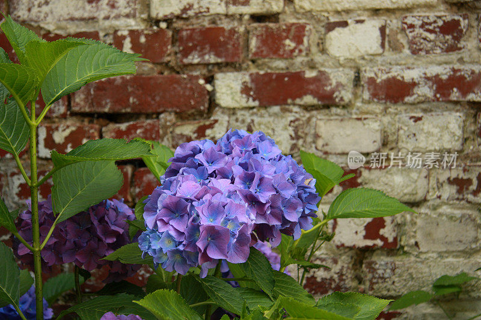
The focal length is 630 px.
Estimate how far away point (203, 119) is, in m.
0.994
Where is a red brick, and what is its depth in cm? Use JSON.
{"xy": [284, 88], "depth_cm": 98.0}
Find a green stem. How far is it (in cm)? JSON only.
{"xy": [77, 284], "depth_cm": 76.7}
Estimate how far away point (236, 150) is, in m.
0.660
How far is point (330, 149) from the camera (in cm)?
98.9
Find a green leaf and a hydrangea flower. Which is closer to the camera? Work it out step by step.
Green leaf: pixel (86, 68), depth ≈ 67.8 cm
Hydrangea flower: pixel (225, 202), depth ≈ 59.9 cm
Comparison: 59.9 < 67.8
Closer: hydrangea flower
